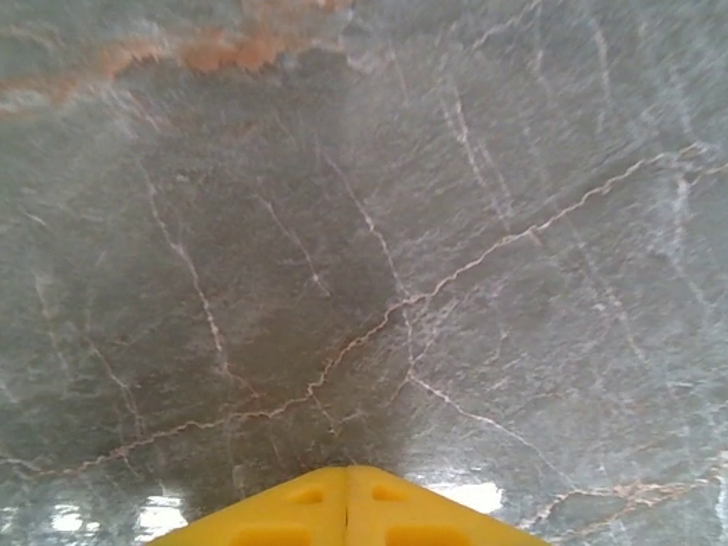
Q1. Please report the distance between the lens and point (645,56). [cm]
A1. Around 8.6 centimeters.

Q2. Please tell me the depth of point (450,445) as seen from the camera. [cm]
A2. Around 9.6 centimeters.

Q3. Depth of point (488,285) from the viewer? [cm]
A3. Around 9.0 centimeters.

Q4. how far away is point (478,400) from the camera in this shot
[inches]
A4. Around 3.7 inches.

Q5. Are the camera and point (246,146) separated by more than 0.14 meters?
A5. Nope.

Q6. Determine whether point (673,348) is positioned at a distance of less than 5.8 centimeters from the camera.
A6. Nope.

